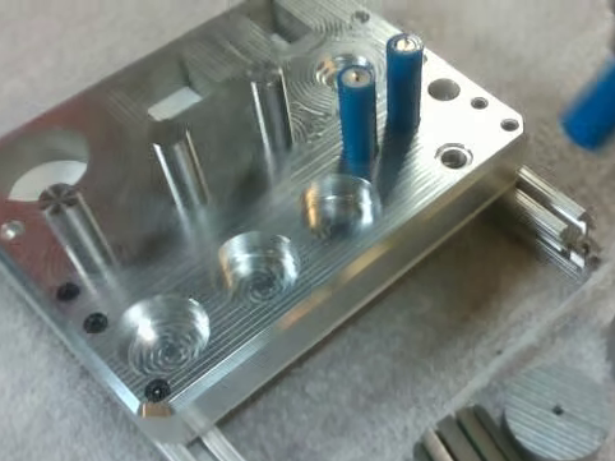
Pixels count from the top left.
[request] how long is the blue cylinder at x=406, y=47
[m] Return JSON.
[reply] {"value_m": 0.047}
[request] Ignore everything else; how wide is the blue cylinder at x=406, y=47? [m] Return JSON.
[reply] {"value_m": 0.016}
